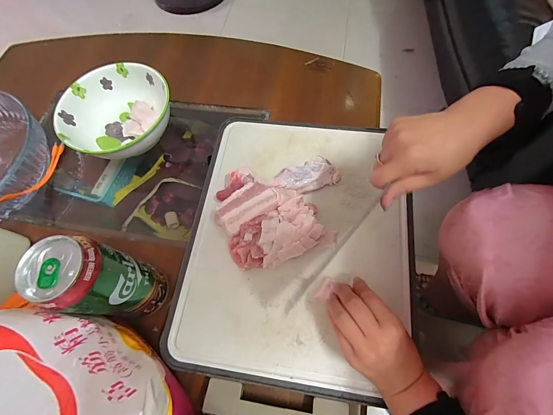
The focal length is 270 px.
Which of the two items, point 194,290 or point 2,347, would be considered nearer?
point 2,347

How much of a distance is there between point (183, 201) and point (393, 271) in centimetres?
39.9

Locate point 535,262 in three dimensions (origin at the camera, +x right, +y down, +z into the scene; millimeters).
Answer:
(198, 42, 210)

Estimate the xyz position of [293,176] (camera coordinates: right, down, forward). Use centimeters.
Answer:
(2.4, -4.4, 38.8)

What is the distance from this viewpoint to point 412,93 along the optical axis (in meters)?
1.121

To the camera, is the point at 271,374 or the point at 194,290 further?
the point at 194,290

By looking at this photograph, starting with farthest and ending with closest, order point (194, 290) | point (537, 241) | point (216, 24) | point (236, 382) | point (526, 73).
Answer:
1. point (216, 24)
2. point (194, 290)
3. point (236, 382)
4. point (526, 73)
5. point (537, 241)

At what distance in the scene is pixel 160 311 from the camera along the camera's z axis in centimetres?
36.9

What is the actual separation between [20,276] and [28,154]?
301mm

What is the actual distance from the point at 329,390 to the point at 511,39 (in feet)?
2.741

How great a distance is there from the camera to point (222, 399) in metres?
0.303

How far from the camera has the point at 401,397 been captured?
0.269 meters

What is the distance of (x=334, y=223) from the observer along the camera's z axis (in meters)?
0.377

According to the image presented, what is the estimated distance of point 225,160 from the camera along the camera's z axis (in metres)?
0.427

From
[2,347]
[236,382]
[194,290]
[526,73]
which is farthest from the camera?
[194,290]

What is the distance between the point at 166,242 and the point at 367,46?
1569 millimetres

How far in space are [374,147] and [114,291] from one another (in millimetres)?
388

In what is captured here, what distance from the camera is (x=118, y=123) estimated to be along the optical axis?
477 mm

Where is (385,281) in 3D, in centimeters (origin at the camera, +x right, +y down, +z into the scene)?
(13.5, 9.2, 34.1)

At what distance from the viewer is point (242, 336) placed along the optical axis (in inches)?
12.98

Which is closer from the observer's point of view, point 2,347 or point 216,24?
point 2,347

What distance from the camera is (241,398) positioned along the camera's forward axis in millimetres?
303

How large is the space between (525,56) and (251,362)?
1.392ft
